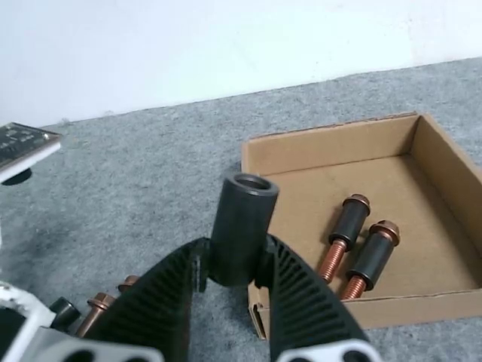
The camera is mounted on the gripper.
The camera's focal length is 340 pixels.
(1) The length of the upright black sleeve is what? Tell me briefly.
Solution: 1.6 inches end to end.
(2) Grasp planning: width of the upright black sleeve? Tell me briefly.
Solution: roughly 0.7 inches
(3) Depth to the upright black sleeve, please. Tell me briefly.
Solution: 4.5 inches.
